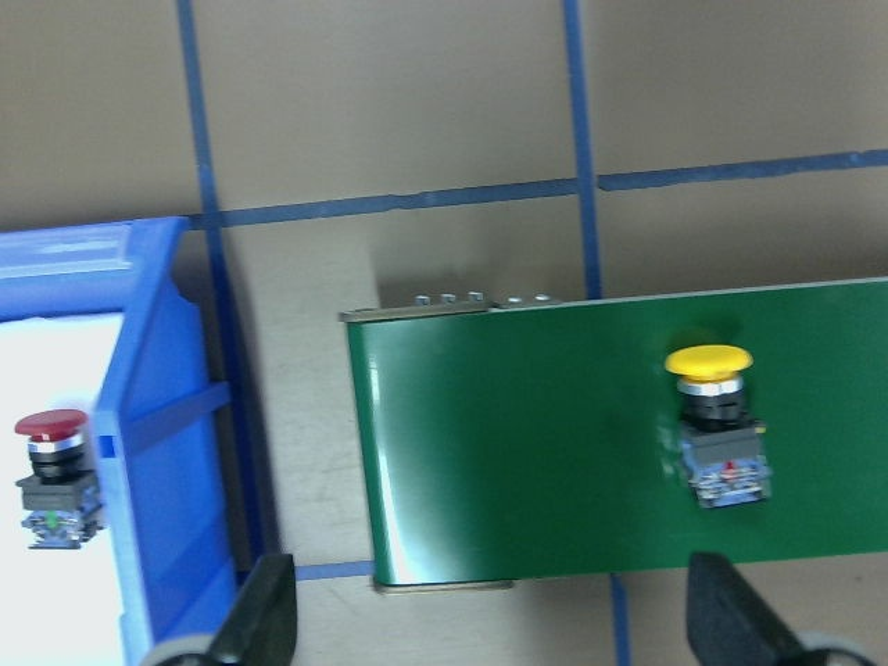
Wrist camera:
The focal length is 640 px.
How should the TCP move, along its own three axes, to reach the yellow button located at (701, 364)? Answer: 0.117 m to the right, 0.023 m up and 0.177 m forward
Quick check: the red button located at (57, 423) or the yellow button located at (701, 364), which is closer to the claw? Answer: yellow button
